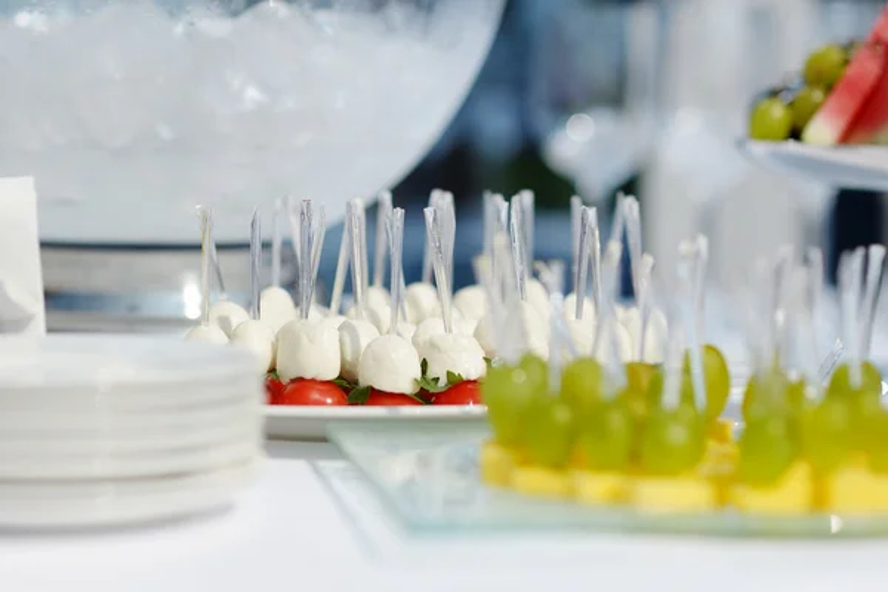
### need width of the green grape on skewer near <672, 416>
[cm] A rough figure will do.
2 cm

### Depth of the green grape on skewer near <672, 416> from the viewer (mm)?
829 mm

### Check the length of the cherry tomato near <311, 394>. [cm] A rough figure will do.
3 cm

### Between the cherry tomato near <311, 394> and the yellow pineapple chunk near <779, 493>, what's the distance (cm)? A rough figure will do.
26 cm

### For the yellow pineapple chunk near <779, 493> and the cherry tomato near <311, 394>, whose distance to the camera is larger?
The cherry tomato

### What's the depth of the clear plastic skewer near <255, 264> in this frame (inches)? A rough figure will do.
42 in

